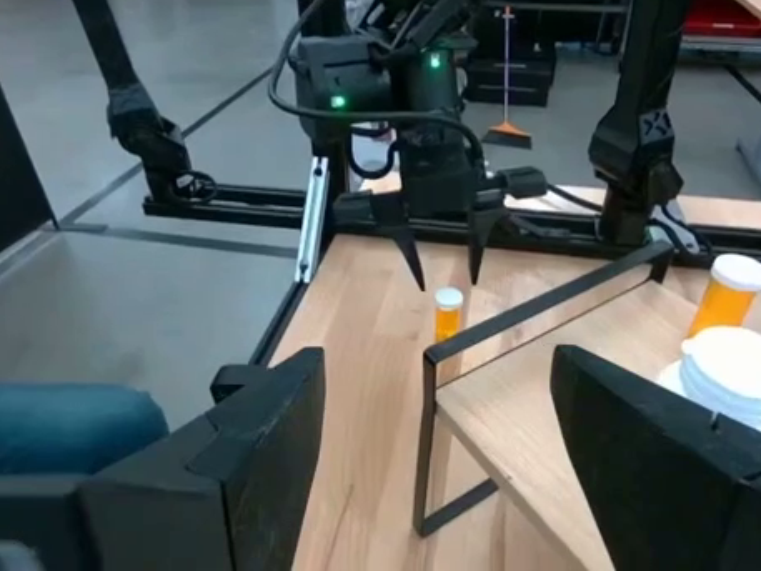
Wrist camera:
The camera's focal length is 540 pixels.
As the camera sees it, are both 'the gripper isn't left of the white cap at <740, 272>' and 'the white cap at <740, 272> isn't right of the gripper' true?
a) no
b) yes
a)
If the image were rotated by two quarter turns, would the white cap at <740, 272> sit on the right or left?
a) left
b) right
a)
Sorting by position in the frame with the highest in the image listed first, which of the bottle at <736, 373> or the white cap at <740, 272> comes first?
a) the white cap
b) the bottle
a)
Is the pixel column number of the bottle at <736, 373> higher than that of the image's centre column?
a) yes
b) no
a)
